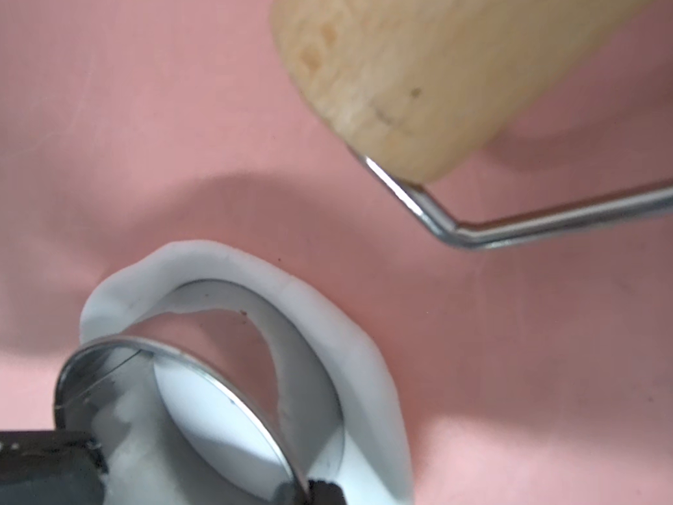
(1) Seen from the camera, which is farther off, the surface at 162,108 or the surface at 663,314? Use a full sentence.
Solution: Comparing how far the surface at 162,108 and the surface at 663,314 are from the camera, the farther is the surface at 162,108.
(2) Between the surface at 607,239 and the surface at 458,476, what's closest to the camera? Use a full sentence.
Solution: In this photo, of the surface at 607,239 and the surface at 458,476, the one closer to the camera is the surface at 607,239.
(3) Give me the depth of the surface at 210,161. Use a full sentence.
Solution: The surface at 210,161 sits 4.5 inches from the camera.
